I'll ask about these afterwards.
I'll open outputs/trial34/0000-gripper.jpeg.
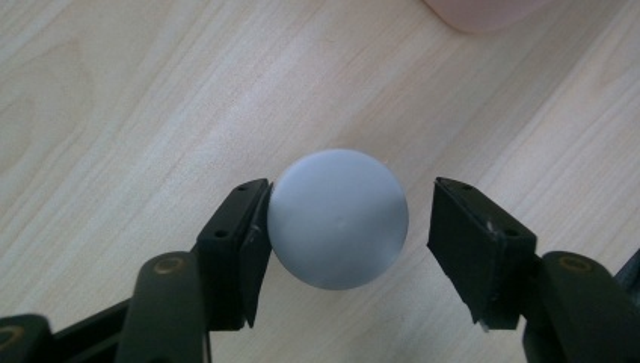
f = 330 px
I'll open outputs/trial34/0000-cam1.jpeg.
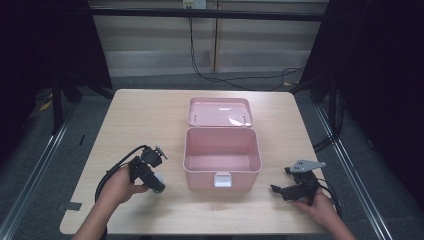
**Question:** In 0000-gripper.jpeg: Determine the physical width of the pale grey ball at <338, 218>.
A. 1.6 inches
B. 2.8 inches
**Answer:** A

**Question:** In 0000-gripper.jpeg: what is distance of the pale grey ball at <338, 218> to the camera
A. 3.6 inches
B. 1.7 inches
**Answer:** A

